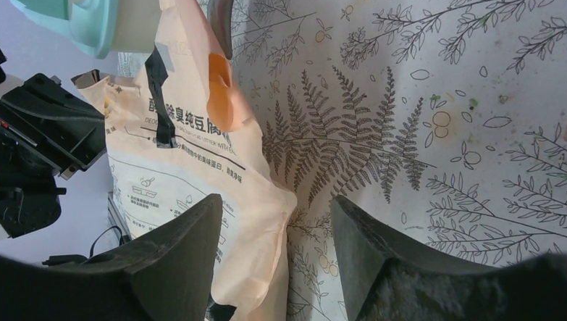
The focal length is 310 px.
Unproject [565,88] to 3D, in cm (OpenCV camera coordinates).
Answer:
(11.0, -2.8, 12.4)

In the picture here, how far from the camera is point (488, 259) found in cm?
14.5

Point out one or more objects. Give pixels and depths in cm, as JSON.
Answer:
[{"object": "bag", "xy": [178, 167], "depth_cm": 24.4}]

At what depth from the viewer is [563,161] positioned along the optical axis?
12.5cm

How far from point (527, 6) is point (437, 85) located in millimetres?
46

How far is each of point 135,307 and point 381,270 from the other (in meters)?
0.06

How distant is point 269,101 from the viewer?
0.27 meters

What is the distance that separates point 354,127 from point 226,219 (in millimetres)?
103

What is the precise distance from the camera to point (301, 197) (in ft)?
0.79

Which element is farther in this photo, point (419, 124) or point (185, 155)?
point (185, 155)

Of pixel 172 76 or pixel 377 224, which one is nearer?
pixel 377 224

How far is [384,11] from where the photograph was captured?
0.18 meters

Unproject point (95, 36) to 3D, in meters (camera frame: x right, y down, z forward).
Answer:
(-0.222, -0.146, 0.362)

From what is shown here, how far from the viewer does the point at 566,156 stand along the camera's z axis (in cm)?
12.4

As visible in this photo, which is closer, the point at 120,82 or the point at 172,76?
the point at 172,76

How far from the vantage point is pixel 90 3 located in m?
0.33

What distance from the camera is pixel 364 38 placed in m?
0.19

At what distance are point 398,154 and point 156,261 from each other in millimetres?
146
